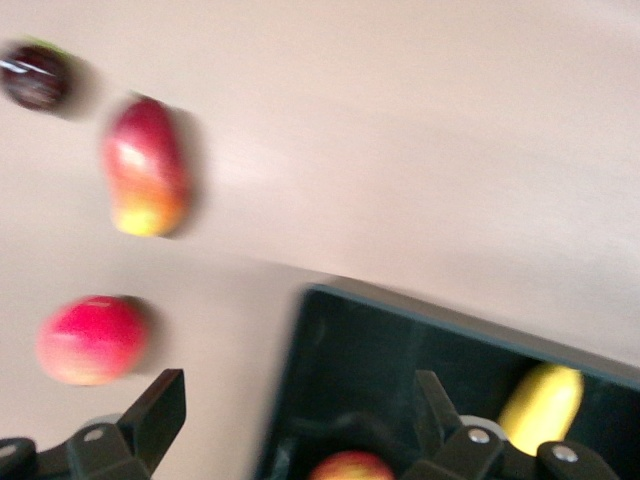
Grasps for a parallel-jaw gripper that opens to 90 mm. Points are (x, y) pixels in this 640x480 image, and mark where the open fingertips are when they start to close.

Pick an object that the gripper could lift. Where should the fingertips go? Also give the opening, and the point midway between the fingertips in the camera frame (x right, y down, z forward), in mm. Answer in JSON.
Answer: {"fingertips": [[75, 296], [121, 382]], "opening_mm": 90, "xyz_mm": [-207, 88, 354]}

